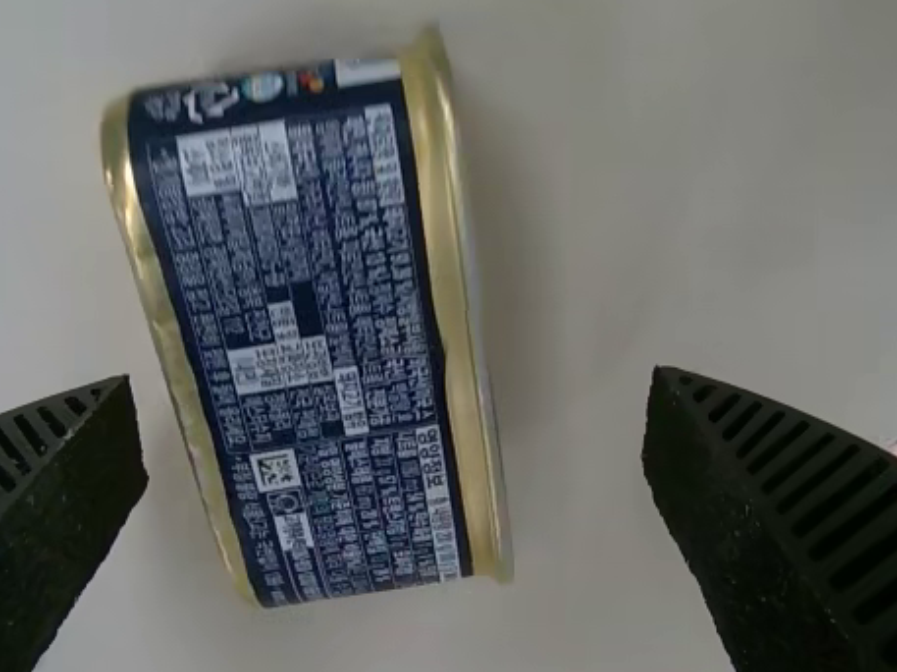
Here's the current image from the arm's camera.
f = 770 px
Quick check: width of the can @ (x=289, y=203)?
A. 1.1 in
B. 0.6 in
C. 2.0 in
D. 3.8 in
C
